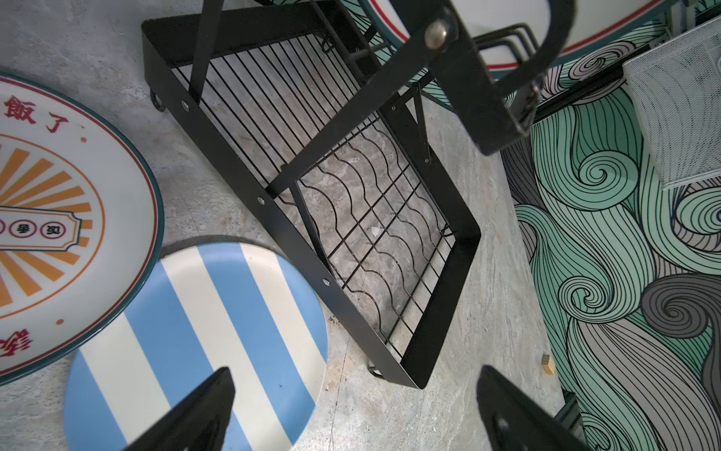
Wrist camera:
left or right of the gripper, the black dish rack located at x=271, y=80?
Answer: left
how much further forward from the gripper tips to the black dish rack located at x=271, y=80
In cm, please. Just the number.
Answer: 31.6
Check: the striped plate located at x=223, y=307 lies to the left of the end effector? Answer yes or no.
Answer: Yes.
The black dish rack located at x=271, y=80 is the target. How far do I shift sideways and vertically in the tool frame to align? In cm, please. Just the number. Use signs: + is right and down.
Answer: -10.5, -10.5
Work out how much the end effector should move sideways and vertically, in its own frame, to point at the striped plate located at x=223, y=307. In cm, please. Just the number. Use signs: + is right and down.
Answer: -12.4, 8.1
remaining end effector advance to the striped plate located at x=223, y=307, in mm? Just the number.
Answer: 126
